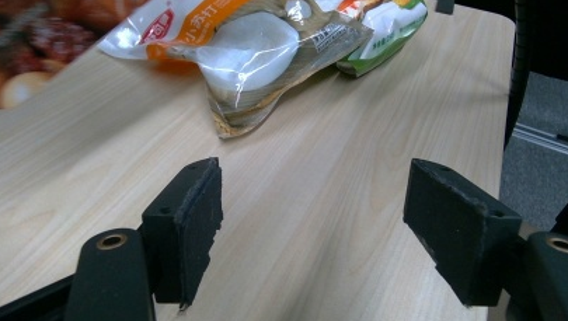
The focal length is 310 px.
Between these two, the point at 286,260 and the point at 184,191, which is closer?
the point at 184,191

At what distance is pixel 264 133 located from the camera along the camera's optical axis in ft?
0.752

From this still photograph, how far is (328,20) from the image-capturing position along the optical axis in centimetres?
24.6

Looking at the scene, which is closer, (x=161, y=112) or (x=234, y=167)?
(x=234, y=167)

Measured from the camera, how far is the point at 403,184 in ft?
0.665

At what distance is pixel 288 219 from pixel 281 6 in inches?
7.25

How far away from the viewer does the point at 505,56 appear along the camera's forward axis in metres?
0.310

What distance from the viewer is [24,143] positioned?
0.216 meters

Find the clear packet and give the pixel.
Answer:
(258, 55)

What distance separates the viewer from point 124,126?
0.230m

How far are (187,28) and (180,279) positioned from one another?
0.860 ft

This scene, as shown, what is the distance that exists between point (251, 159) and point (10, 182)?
0.154 m

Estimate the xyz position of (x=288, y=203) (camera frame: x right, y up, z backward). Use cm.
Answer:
(0.3, -2.7, -19.1)

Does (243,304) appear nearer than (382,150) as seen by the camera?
Yes

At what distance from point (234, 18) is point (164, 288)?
242mm

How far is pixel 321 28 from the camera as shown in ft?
0.784

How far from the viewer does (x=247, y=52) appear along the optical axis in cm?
22.8

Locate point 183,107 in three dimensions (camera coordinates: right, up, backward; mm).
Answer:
(-81, 43, -246)
